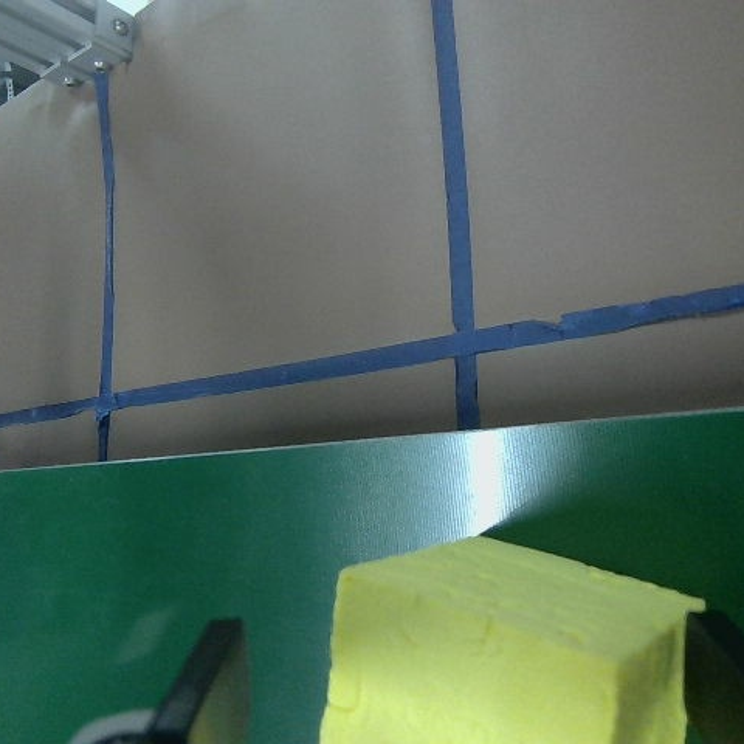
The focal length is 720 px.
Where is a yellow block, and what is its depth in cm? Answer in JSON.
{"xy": [478, 639], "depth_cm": 13.5}
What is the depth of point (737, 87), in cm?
24.4
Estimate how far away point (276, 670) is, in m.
0.242
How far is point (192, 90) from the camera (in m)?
0.411
